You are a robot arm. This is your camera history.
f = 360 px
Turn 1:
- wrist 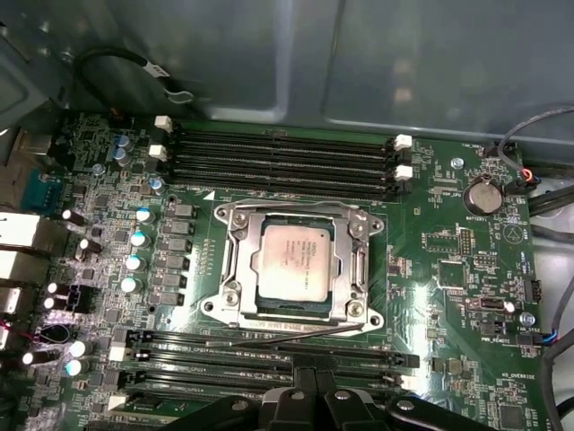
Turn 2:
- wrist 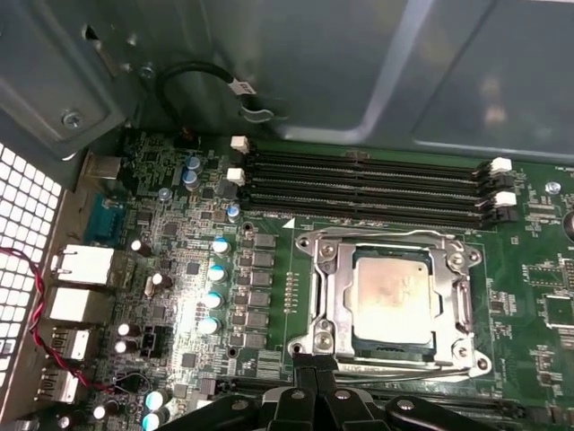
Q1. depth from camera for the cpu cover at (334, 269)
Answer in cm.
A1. 18.9

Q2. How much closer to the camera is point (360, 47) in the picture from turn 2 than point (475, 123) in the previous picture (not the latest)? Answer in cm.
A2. 6.6

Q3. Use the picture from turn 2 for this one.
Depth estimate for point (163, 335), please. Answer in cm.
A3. 18.0

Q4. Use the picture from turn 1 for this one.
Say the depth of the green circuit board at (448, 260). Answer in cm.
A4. 21.0

